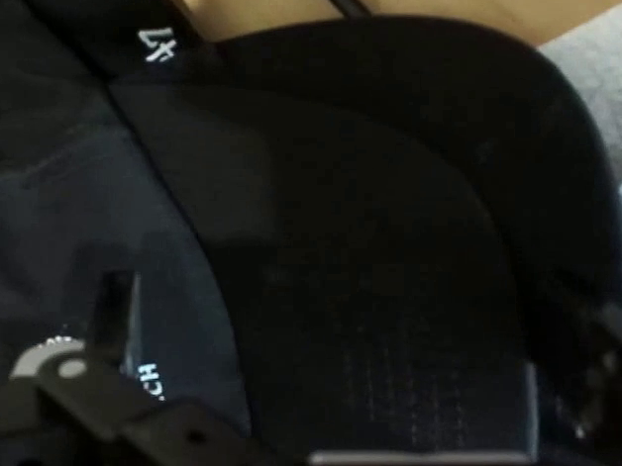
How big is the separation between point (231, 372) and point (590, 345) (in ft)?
0.31

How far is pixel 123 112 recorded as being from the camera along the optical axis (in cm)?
19.8

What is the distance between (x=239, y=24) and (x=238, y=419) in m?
0.12

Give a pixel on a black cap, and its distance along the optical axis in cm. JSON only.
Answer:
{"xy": [375, 155], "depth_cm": 18.1}

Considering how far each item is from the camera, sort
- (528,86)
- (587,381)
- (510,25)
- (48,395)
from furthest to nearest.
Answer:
(510,25)
(528,86)
(587,381)
(48,395)

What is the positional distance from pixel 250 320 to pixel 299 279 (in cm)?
1.9

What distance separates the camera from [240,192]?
0.19m

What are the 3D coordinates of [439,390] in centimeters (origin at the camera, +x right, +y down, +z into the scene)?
(3.0, 3.8, 18.3)

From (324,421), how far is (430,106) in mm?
86

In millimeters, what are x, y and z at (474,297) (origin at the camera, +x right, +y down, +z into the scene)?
(37, 15, 178)

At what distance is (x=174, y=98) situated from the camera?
0.19 m

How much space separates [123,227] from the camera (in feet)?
0.64

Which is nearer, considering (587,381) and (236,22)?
(587,381)

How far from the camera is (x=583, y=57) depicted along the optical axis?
0.18m

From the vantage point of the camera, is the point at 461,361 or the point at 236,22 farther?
the point at 236,22

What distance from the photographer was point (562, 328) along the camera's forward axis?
0.16 metres

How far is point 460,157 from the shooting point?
0.18 meters

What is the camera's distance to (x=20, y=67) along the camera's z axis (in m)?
0.21
